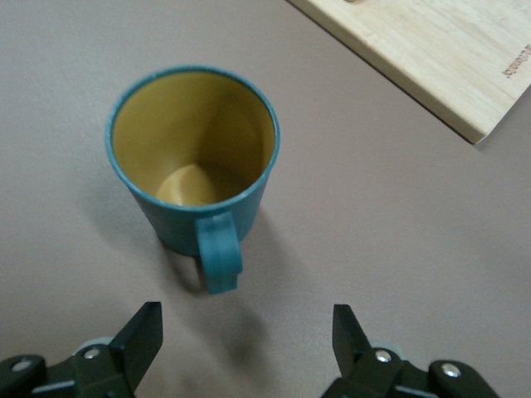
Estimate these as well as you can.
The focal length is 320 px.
> What forward distance along the approach axis separates the fingertips from the cup at <192, 157>, in cm? Just the number.
8.5
> Does the end effector need a leftward or rightward shift to align with the cup at <192, 157>?
left
